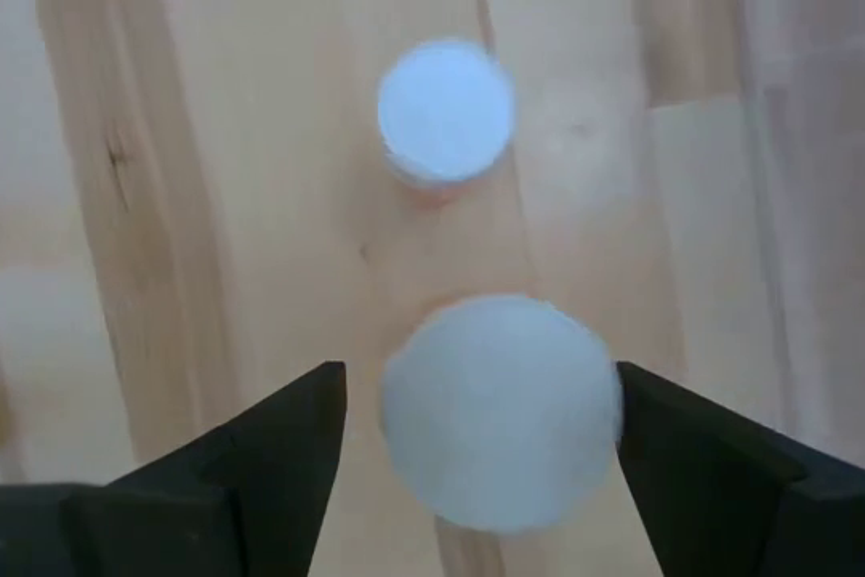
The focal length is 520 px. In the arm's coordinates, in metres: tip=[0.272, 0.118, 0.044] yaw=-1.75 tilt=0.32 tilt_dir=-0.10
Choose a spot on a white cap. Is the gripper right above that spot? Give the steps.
White cap: at (500, 411)
Where the gripper would land: (469, 379)
Gap right in the image ≈ 0.005 m
Gap up in the image ≈ -0.003 m
Image right, in the arm's axes = (cos(yaw), sin(yaw)) = (cos(-1.75), sin(-1.75)) = (-0.178, -0.984)
Image up, in the arm's axes = (-sin(yaw), cos(yaw)) = (0.984, -0.178)
Move = gap right × image right + gap up × image up = 0.005 × (-0.178, -0.984) + (-0.003) × (0.984, -0.178) = (-0.004, -0.004) m
Goal = tip + move = (0.272, 0.118) + (-0.004, -0.004) = (0.268, 0.114) m
Distance to move = √((-0.004)² + (-0.004)²) = 0.006 m
Lined up (within 0.02 m)? 0.006 < 0.02, so yes
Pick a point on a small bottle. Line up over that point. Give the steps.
Small bottle: at (446, 109)
Where the gripper would land: (469, 379)
Gap right in the image ≈ -0.005 m
Gap up in the image ≈ 0.056 m
Image right, in the arm's axes = (cos(yaw), sin(yaw)) = (cos(-1.75), sin(-1.75)) = (-0.178, -0.984)
Image up, in the arm's axes = (-sin(yaw), cos(yaw)) = (0.984, -0.178)
Move = gap right × image right + gap up × image up = -0.005 × (-0.178, -0.984) + 0.056 × (0.984, -0.178) = (0.056, -0.005) m
Goal = tip + move = (0.272, 0.118) + (0.056, -0.005) = (0.328, 0.113) m
Distance to move = √(0.056² + (-0.005)²) = 0.056 m
Lined up before moving (within 0.02 m)? 0.056 ≥ 0.02, so no
